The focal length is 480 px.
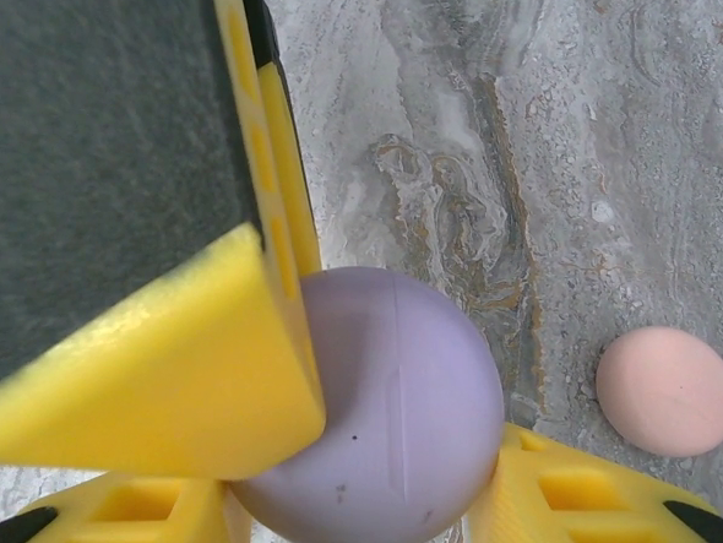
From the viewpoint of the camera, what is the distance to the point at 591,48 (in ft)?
0.821

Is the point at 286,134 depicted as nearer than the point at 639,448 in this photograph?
Yes

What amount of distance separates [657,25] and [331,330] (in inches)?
11.03

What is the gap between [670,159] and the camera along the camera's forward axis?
23.1 cm

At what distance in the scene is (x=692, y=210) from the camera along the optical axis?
0.223 meters

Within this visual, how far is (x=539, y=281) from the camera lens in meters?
0.214

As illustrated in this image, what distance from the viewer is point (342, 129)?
0.783ft

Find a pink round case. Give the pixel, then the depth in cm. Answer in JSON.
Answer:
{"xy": [667, 391], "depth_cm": 18.0}

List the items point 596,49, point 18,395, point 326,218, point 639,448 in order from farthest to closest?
point 596,49
point 326,218
point 639,448
point 18,395

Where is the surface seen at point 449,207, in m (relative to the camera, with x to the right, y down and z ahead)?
(0.041, -0.030, 0.225)

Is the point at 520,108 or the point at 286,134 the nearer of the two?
the point at 286,134

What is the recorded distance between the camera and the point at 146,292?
45 mm

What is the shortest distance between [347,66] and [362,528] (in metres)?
0.230

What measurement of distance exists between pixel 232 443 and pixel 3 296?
0.106ft

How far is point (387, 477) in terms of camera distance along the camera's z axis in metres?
0.071

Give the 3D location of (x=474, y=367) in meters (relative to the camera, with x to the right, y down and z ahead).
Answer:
(0.017, 0.015, 0.074)

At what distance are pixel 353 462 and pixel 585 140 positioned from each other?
218 millimetres

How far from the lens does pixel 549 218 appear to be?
0.223 m
